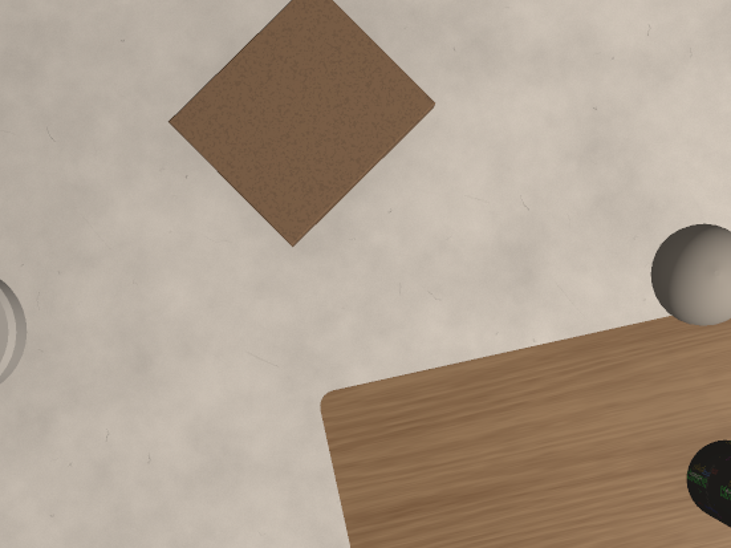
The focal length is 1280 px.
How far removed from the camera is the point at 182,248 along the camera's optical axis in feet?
2.865

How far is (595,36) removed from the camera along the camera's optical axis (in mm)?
880

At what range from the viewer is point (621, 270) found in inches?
34.45

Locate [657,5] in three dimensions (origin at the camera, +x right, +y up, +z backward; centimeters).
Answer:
(20.0, 18.4, -88.1)

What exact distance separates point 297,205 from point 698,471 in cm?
31.6

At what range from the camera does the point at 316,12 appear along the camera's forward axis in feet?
2.811

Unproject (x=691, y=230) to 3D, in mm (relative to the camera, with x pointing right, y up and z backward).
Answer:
(211, 28, -829)

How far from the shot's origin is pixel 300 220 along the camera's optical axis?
2.797 feet

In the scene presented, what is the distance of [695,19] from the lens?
0.881 meters

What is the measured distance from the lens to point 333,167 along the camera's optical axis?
0.854 meters

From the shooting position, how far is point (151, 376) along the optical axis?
0.870 meters

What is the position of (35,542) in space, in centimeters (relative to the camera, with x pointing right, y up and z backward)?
(-22.3, -18.1, -86.6)

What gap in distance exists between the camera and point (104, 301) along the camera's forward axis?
34.32 inches
